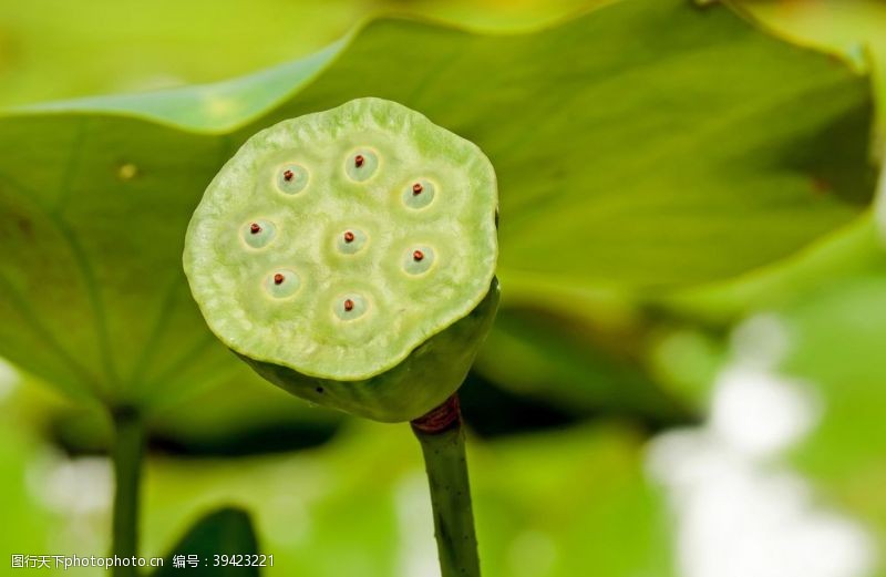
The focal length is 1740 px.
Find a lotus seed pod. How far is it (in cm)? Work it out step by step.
Position in the image: (350, 258)
Opposite edges: (237, 152), (467, 367)
Apparent span = sqrt((467 - 237)^2 + (367 - 152)^2) = 315 px
Actual span: about 7.8 cm
Distance = focal length * actual span / apparent span = 1740 * 7.8 / 315 = 43.1 cm
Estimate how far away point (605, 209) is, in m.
0.608
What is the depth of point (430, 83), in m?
0.526
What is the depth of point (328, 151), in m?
0.442
